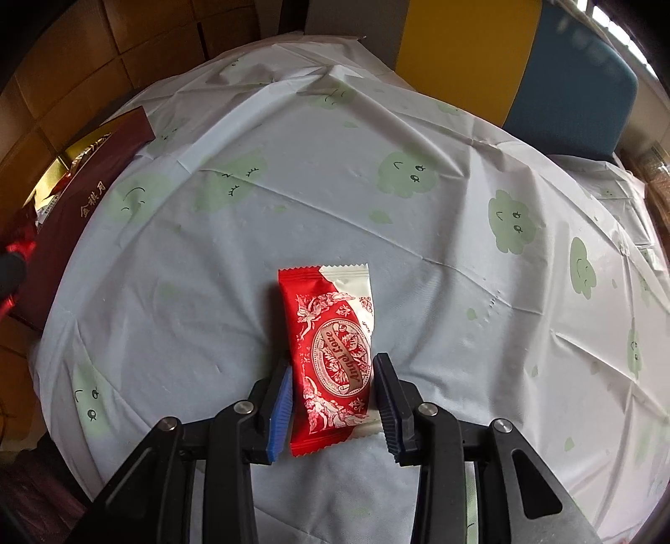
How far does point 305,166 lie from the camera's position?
177mm

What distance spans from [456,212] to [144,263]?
22.2cm

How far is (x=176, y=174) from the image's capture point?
0.598 feet

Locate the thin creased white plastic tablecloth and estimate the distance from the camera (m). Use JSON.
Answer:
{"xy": [460, 293], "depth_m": 0.140}

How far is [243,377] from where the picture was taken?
119mm

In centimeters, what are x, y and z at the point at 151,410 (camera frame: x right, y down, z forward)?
(-10.1, 6.5, 10.6)

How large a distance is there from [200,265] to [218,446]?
11.3 centimetres

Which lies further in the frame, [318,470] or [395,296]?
[395,296]

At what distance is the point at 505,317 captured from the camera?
13.3 cm

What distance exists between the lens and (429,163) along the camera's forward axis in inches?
7.21

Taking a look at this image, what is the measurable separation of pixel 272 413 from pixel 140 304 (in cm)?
12.0

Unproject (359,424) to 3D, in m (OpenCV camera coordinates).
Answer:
(0.012, 0.058, 0.102)

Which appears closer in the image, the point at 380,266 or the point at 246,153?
the point at 380,266

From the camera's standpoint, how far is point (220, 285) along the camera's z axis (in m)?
0.137

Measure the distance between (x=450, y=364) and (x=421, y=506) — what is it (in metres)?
0.091

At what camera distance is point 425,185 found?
17.4 centimetres

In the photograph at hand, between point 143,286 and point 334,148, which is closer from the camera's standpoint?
point 143,286

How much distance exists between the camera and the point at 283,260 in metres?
0.145
